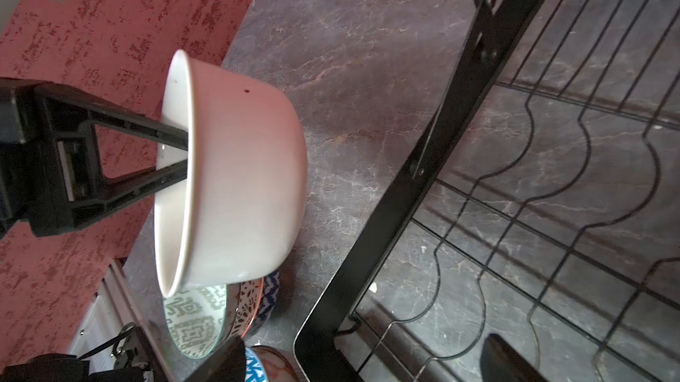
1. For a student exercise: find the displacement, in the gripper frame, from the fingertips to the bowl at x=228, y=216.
4.7 centimetres to the left, 3.5 centimetres up and 2.7 centimetres forward in the hand's frame.
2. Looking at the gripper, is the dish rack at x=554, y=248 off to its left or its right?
Right, I think.
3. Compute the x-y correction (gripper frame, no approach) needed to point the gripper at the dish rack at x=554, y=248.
The sideways and vertical offset from the gripper's axis to the dish rack at x=554, y=248 is 14.1 centimetres to the right and 3.3 centimetres down.
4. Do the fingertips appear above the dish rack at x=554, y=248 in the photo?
No.
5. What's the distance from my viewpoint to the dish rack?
Around 19.7 centimetres.
